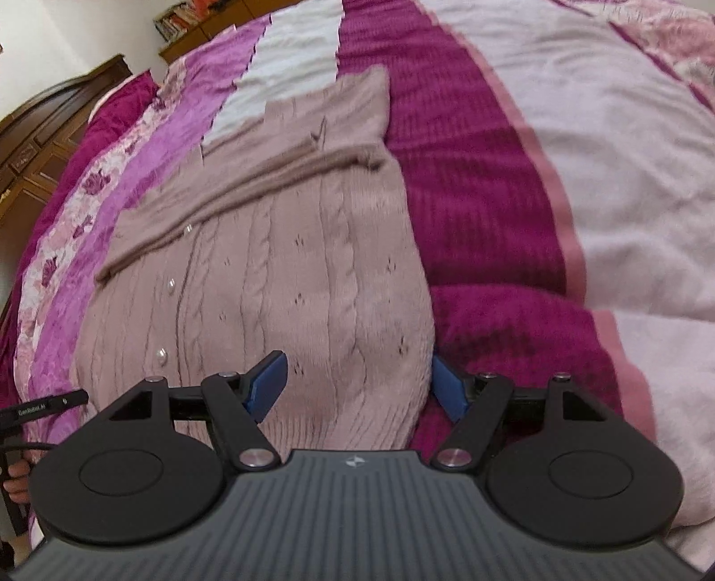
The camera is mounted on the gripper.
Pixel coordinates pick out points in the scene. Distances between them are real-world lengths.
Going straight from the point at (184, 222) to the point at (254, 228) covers 0.12 meters.
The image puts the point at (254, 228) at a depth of 0.27 meters.
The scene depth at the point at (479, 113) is 0.24 meters.
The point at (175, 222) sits 0.34 meters from the camera.
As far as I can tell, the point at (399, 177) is 0.23 meters from the camera.
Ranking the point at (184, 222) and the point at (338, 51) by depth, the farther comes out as the point at (338, 51).
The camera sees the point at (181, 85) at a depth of 1.04 meters.
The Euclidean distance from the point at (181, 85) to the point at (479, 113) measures 1.30 meters.
